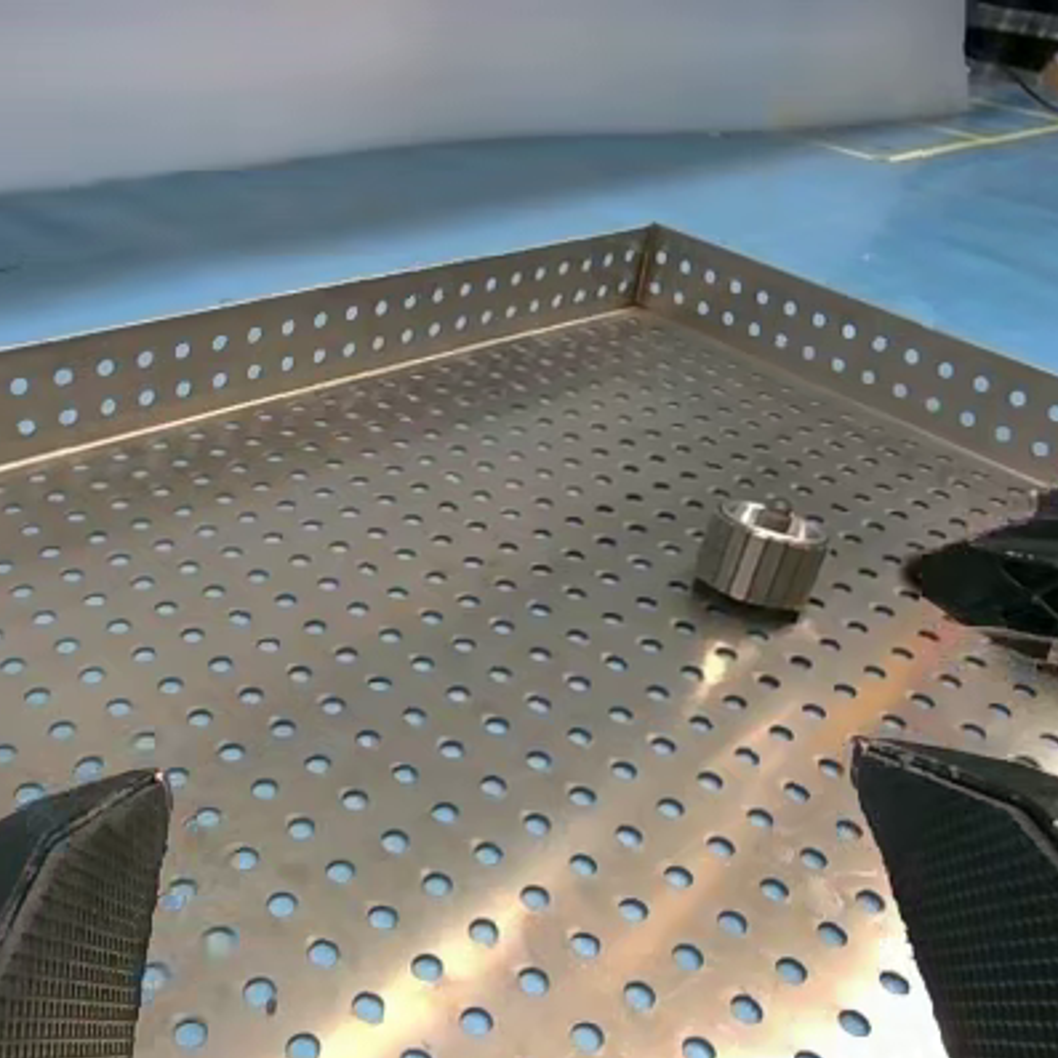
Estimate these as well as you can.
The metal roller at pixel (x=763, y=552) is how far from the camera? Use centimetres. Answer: 30.4 centimetres
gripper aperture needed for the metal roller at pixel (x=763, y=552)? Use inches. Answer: 1.3 inches
